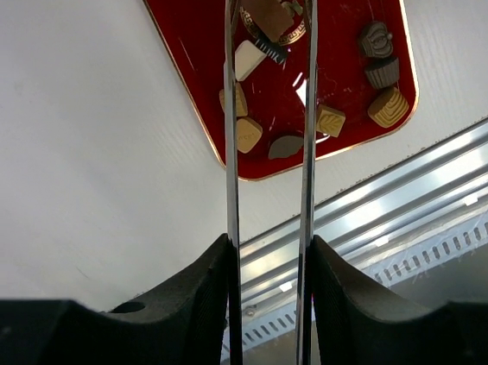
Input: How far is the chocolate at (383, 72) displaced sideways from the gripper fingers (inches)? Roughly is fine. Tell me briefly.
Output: Approximately 3 inches to the right.
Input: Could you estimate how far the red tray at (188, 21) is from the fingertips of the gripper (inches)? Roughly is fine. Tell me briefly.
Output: Approximately 8 inches.
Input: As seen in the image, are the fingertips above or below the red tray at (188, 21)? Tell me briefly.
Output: In the image, the fingertips are below the red tray at (188, 21).
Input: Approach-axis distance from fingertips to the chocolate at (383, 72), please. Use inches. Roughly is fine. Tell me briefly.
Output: 6 inches in the pointing direction.
